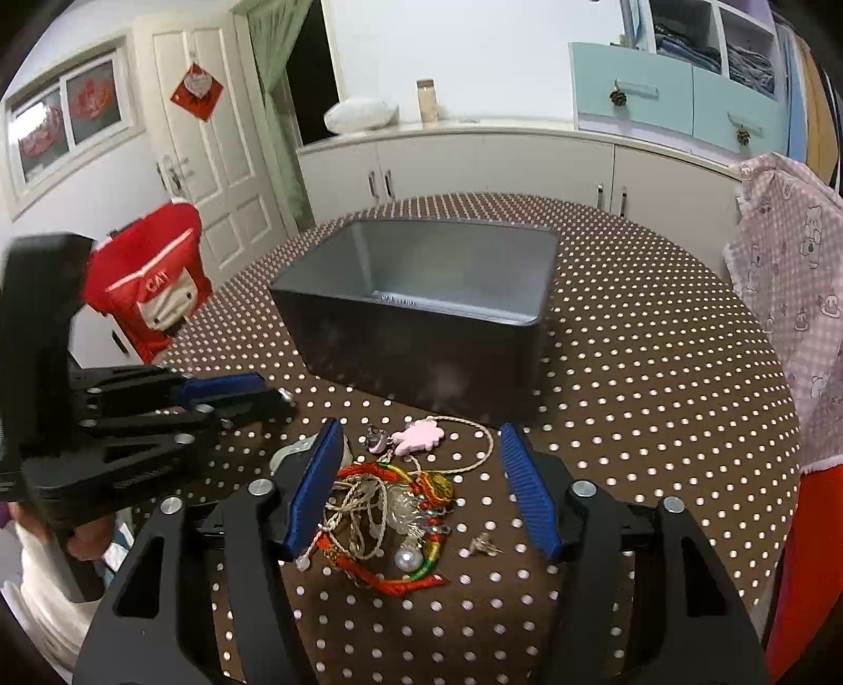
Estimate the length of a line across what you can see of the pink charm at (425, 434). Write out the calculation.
Actual size ≈ 2.5 cm
Endpoints: (393, 441), (443, 431)
Size in the image = √((443 - 393)² + (441 - 431)²) = 51 px
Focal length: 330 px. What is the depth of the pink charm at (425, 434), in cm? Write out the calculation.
Depth = focal length × actual size / size in the image = 330 × 2.5 / 51 = 16.2 cm
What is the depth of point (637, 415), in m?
0.144
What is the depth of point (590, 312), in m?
0.211
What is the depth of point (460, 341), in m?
0.127
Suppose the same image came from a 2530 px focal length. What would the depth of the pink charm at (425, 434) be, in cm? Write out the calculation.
Depth = focal length × actual size / size in the image = 2530 × 2.5 / 51 = 124.0 cm
